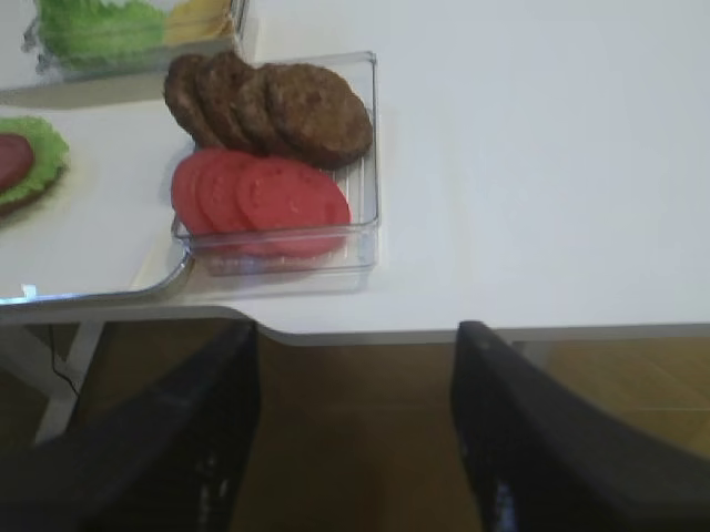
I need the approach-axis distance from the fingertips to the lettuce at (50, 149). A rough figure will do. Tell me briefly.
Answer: 35 centimetres forward.
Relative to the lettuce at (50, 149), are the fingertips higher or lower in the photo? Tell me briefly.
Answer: The fingertips are lower in the photo.
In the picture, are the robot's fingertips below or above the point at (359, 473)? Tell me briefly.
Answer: The robot's fingertips appear above the point at (359, 473) in the picture.
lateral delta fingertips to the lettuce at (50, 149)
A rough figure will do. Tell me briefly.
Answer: Should be 25 centimetres left.
